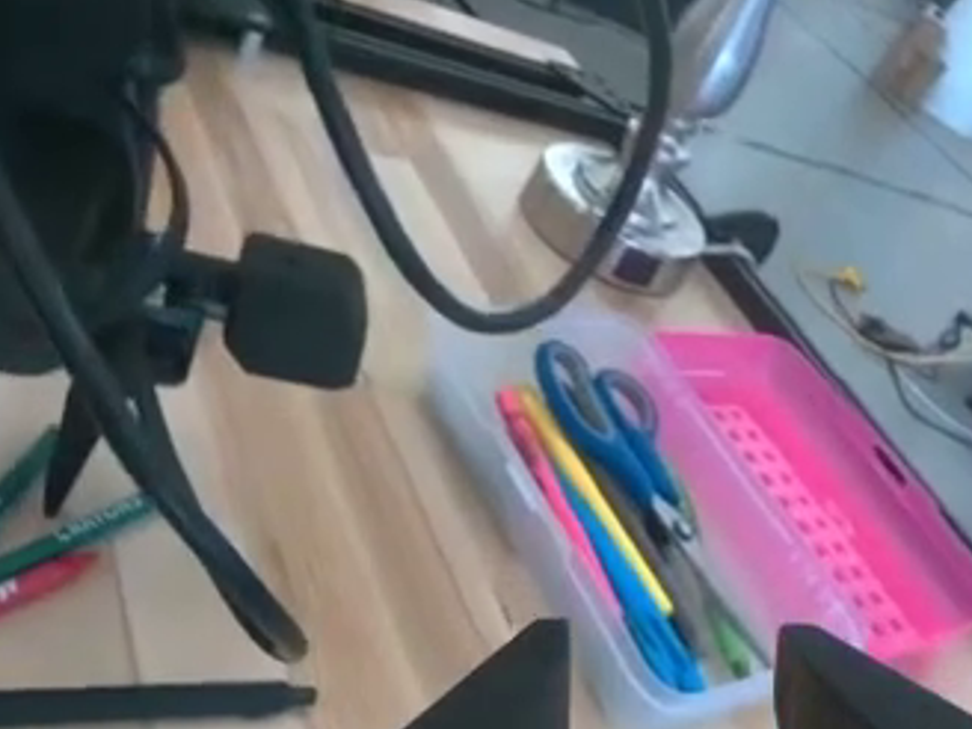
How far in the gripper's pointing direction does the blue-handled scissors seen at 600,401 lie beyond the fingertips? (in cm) 36.2
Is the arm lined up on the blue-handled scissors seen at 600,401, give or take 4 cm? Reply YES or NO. NO
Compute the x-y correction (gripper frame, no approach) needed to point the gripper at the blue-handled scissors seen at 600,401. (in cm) left: 0.4 / down: 6.8
